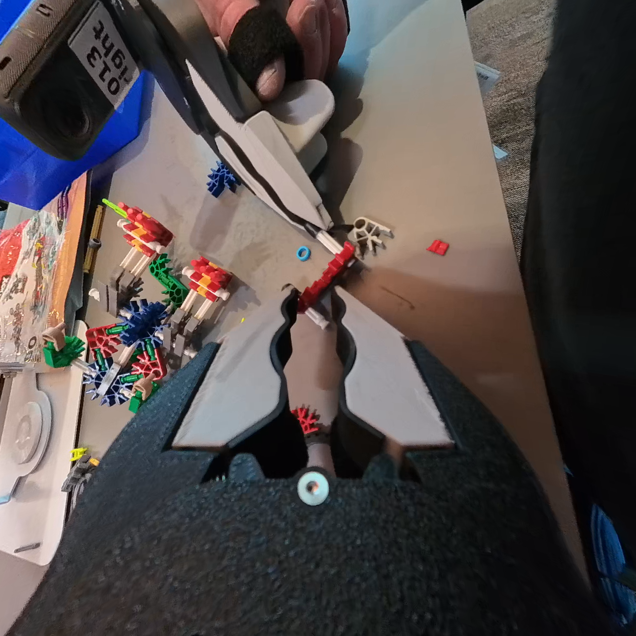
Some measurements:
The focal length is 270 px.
Question: What is the depth value of the spot at pixel (133, 545) (inches)?
Answer: 1.7 inches.

Question: Okay, the spot at pixel (606, 473) versus the spot at pixel (408, 426): which one's closer to the camera?
Answer: The spot at pixel (408, 426) is nearer the lens.

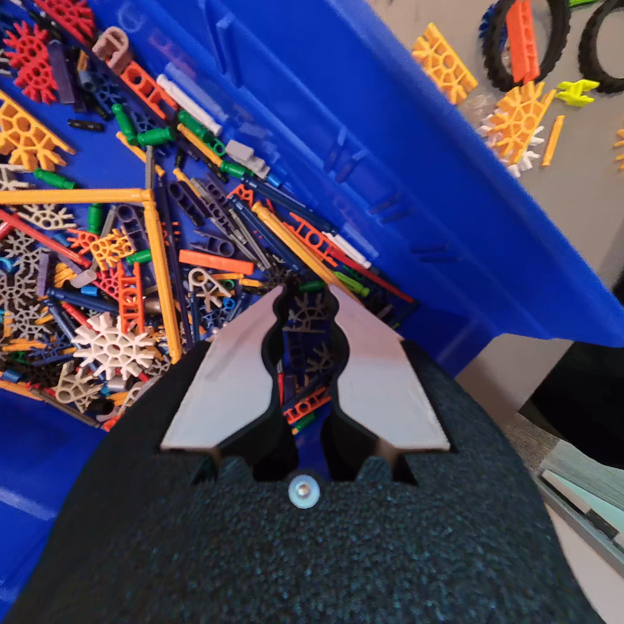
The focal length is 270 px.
Question: What is the depth value of the spot at pixel (487, 60) (inches)?
Answer: 5.6 inches.

Question: Okay, the spot at pixel (140, 144) versus the spot at pixel (447, 149): which one's closer to the camera?
Answer: The spot at pixel (447, 149) is nearer the lens.

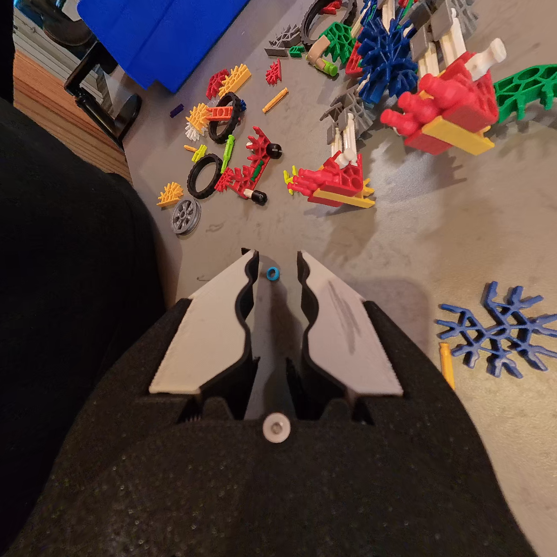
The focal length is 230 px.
Question: What is the depth value of the spot at pixel (210, 399) (inches)?
Answer: 2.3 inches.

Question: Okay, the spot at pixel (358, 460) versus the spot at pixel (125, 306): which one's closer to the camera?
Answer: The spot at pixel (358, 460) is nearer the lens.

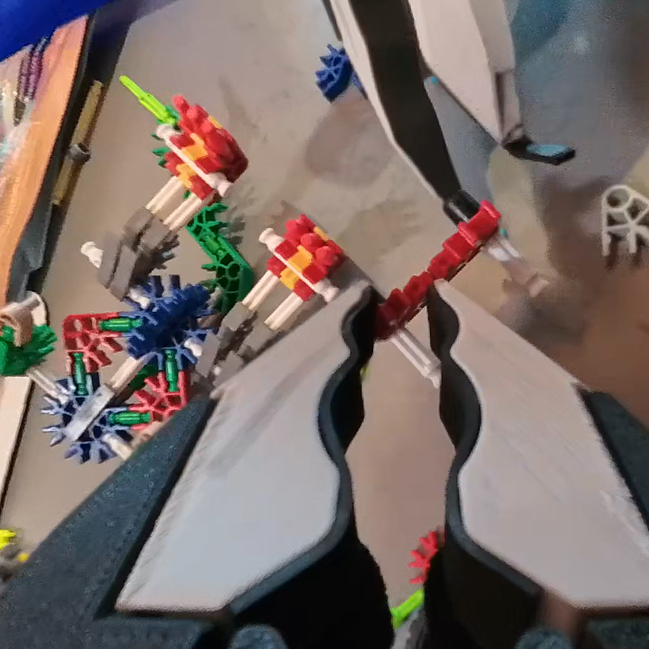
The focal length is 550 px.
Question: What is the depth value of the spot at pixel (569, 338) (inches)?
Answer: 6.3 inches.

Question: Okay, the spot at pixel (376, 585) versus the spot at pixel (183, 362): which one's closer to the camera?
Answer: The spot at pixel (376, 585) is nearer the lens.

